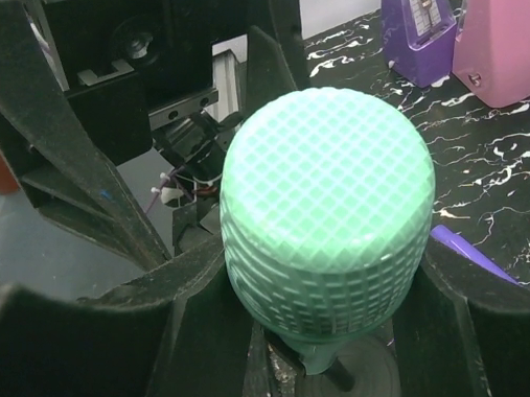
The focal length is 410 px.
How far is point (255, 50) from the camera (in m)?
0.216
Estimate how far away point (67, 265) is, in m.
0.634
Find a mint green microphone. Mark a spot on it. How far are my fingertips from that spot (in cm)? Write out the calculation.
Where the fingertips would meet: at (323, 216), depth ≈ 14.9 cm
Mint green microphone: at (328, 188), depth ≈ 8.3 cm
Ahead = object depth − fingertip depth = 8.3 − 14.9 = -6.6 cm
Right of the fingertips ≈ 0.2 cm
Down from the fingertips ≈ -1.4 cm
Straight-line distance = √(ahead² + right² + down²) = √((-6.6)² + 0.2² + (-1.4)²) = 6.7 cm
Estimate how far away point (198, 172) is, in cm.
60.1
